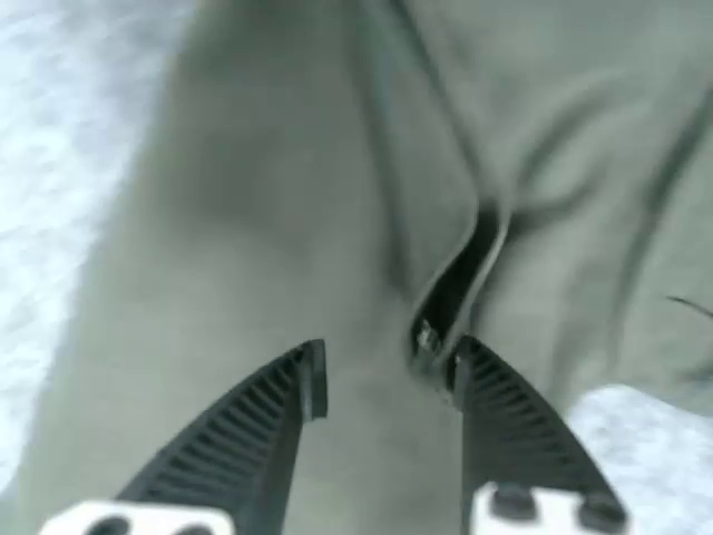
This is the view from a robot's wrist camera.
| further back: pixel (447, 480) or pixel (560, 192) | Pixel (447, 480). |
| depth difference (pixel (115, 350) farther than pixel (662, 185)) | 0.03 m. |
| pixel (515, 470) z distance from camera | 0.09 m. |
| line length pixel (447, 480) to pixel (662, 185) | 0.11 m. |
